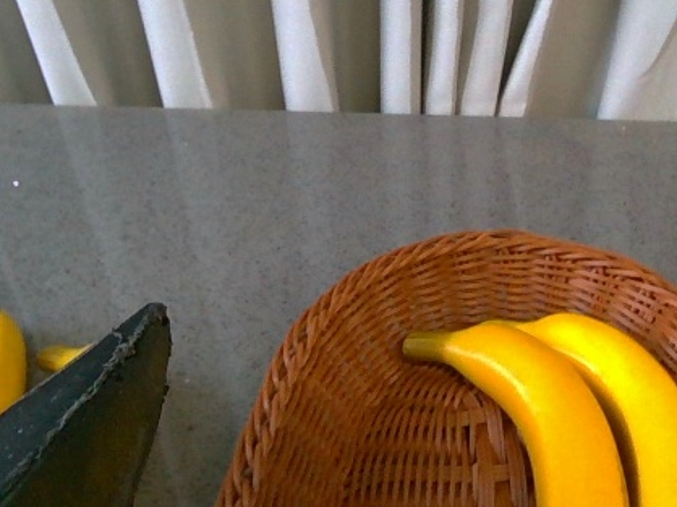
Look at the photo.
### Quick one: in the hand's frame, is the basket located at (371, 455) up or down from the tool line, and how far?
down by 21.4 centimetres

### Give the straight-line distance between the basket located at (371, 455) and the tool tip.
25.5 centimetres

